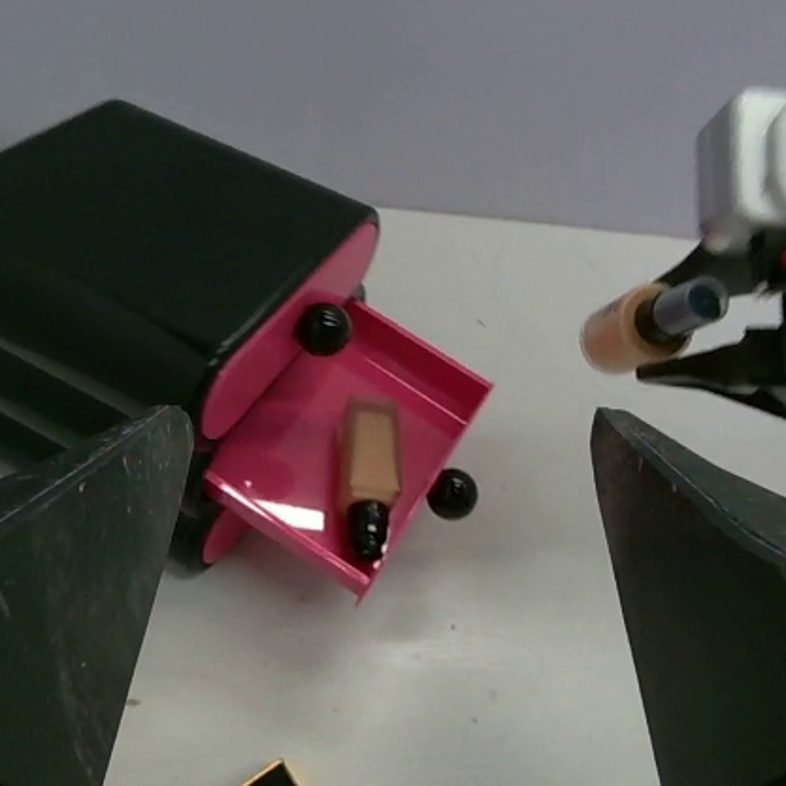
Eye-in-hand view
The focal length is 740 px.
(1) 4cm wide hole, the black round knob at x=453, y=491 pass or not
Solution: yes
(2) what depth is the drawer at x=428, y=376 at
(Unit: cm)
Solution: 49.5cm
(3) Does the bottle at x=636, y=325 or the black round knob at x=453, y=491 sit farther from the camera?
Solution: the black round knob
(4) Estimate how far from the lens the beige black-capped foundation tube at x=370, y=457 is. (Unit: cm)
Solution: 41.7cm
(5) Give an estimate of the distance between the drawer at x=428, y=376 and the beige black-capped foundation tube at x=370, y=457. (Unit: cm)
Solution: 9.4cm
